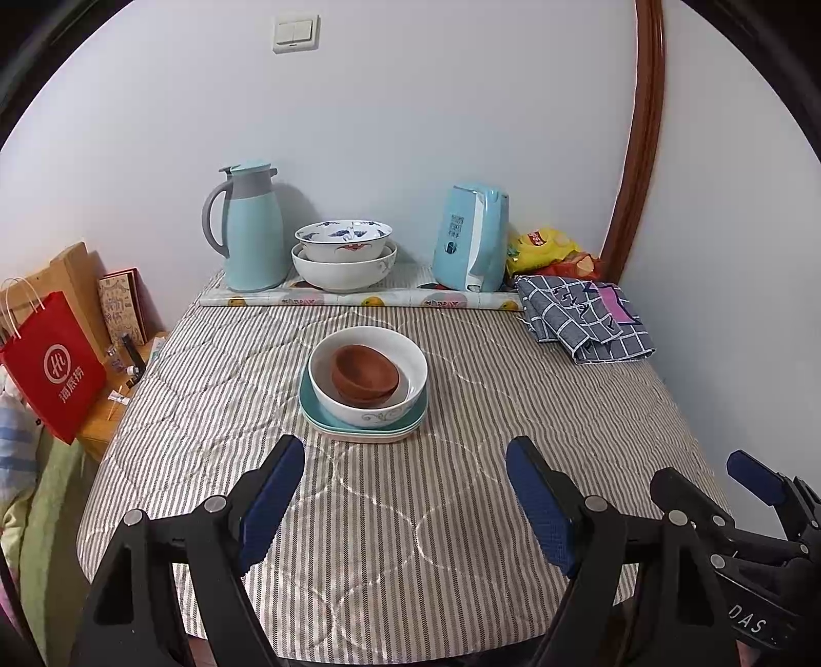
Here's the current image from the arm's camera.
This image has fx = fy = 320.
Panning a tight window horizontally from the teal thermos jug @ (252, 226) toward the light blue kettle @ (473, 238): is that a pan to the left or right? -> right
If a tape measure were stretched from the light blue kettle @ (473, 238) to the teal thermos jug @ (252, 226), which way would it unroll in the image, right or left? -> left
